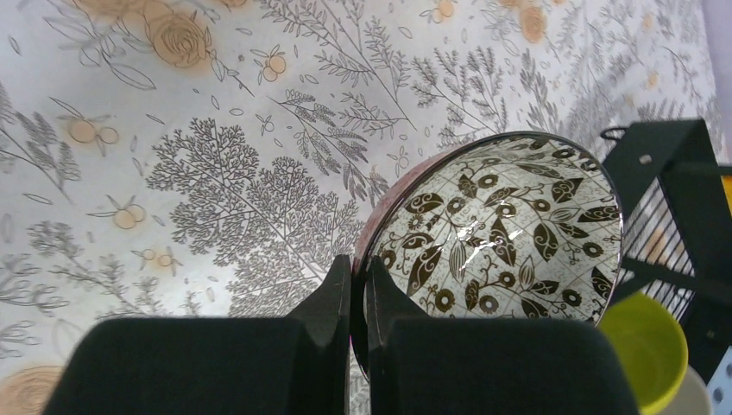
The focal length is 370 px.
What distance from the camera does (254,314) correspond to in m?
0.24

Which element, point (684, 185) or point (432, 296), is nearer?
point (432, 296)

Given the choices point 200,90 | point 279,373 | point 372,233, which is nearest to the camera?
point 279,373

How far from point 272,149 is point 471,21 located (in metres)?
0.18

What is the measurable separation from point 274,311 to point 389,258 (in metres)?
0.11

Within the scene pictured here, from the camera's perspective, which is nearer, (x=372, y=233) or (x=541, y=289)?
(x=372, y=233)

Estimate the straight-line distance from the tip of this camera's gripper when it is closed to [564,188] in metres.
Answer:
0.09

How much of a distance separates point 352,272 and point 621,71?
1.258ft

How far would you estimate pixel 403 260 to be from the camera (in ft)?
0.56

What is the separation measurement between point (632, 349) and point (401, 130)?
0.26m

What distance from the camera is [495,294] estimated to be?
183 millimetres

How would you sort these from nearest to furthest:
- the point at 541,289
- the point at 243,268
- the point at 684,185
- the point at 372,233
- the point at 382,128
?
1. the point at 372,233
2. the point at 541,289
3. the point at 243,268
4. the point at 382,128
5. the point at 684,185

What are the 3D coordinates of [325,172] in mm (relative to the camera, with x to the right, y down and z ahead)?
(-27, -25, 243)

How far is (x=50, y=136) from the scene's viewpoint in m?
0.18

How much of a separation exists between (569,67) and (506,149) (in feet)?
0.82

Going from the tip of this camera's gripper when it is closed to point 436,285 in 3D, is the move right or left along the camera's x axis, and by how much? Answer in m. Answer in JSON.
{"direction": "right", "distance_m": 0.036}

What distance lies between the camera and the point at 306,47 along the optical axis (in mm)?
225

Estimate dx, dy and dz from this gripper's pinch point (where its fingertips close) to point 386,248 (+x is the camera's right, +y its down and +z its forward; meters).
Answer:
(0.010, -0.003, 0.012)

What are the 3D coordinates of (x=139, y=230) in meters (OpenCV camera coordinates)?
(-0.125, 0.010, 0.201)

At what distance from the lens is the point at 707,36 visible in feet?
1.37

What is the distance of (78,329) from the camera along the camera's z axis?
0.642ft

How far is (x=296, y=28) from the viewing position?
22.1 centimetres

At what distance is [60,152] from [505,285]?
0.23 metres

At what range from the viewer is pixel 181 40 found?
19.6 centimetres

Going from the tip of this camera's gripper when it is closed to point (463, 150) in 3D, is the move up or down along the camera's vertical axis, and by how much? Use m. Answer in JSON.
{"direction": "up", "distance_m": 0.039}

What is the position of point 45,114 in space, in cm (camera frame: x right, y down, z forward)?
(-15.5, -4.7, 17.6)

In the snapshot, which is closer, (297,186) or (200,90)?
(200,90)
